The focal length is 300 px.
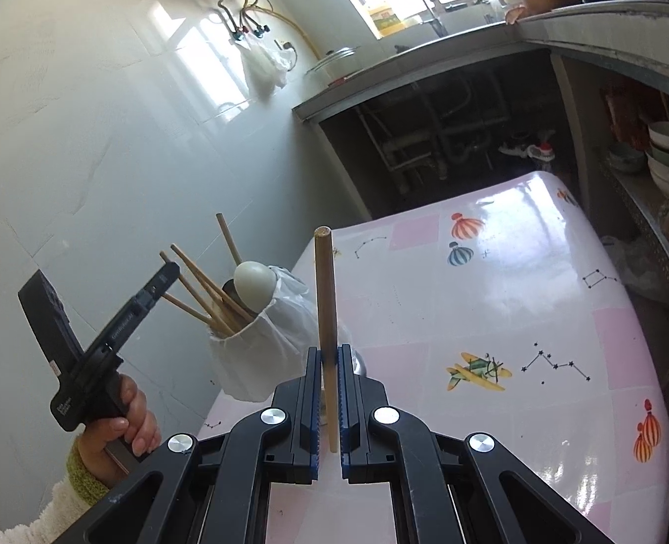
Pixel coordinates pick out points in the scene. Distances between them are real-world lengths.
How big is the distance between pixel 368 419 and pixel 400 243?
48.2 cm

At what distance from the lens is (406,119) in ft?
4.766

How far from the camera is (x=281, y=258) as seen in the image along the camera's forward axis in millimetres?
990

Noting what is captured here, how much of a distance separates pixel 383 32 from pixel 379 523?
5.962 feet

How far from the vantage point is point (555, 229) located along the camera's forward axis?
353 millimetres

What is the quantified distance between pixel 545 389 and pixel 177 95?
1037mm

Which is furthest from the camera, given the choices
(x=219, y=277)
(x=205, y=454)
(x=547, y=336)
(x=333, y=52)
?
(x=333, y=52)

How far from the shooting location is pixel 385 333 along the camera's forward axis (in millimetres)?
395

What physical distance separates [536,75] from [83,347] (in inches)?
68.96

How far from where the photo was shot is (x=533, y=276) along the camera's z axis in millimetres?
324

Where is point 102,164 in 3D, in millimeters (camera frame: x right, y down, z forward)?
(-544, -260, 526)

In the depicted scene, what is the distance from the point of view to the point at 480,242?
42.7cm

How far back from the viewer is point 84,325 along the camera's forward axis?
1.543 ft

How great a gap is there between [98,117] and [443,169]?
5.022 feet

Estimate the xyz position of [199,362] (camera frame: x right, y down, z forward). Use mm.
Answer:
(-342, 226, 690)

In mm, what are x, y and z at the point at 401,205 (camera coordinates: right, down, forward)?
(384, -380, 1682)

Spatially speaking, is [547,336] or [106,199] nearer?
[547,336]

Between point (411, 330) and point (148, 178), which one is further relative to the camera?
point (148, 178)

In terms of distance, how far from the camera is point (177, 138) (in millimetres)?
704

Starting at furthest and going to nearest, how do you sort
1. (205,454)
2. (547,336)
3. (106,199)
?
(106,199), (547,336), (205,454)

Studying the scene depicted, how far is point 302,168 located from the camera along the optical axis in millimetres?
1138

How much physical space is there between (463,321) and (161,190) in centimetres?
72.6
